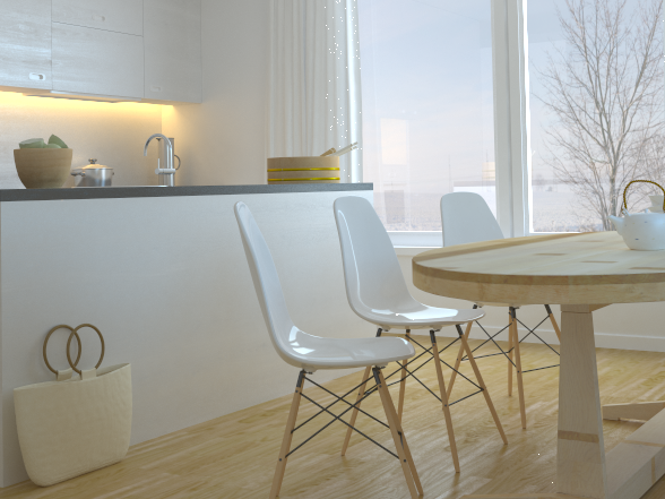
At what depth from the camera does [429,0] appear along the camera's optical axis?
6224 mm

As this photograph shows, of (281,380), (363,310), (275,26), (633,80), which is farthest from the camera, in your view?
(275,26)

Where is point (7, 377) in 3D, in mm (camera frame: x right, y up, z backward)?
(-1046, -407, -3278)

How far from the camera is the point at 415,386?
15.6ft

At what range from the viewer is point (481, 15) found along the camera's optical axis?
6046 mm

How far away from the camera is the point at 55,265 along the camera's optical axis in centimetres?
343

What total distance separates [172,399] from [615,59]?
128 inches

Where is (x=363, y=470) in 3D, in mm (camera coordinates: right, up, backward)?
(103, -722, -3396)

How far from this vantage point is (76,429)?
132 inches

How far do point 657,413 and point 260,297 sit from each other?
1.73 meters

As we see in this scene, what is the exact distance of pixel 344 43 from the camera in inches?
254

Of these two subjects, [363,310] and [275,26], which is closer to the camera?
[363,310]

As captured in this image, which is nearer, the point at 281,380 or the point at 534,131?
the point at 281,380

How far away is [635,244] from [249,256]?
3.81 ft

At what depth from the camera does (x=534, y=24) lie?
19.3 feet

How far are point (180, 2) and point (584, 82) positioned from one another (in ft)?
9.50

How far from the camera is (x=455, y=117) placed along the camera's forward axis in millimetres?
6188

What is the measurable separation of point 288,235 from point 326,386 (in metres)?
0.74

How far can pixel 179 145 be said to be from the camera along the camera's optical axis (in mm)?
7277

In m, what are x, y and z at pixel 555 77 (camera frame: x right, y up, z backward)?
(1.32, 1.01, -5.82)

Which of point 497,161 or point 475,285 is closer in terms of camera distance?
point 475,285

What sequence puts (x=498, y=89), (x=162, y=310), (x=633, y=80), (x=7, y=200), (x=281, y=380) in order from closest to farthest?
(x=7, y=200)
(x=162, y=310)
(x=281, y=380)
(x=633, y=80)
(x=498, y=89)

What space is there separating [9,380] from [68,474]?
360mm
